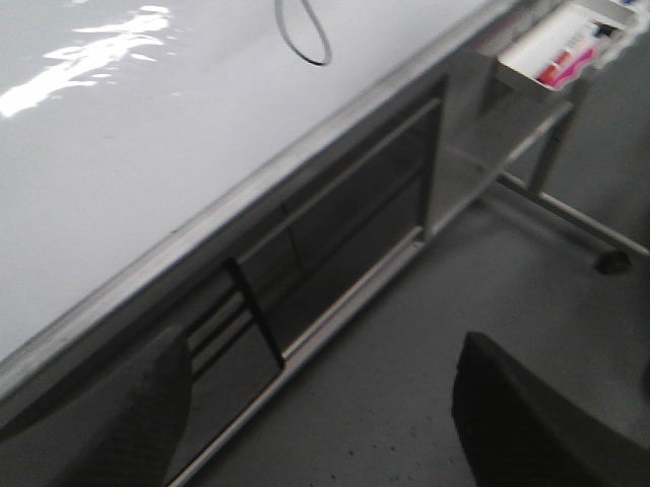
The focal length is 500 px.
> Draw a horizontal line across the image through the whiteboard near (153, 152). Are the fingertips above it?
no
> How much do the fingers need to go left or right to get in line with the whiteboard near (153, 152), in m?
left by 0.108 m
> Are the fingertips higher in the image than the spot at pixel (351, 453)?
yes
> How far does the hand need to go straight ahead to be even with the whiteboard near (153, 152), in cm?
approx. 22.5 cm
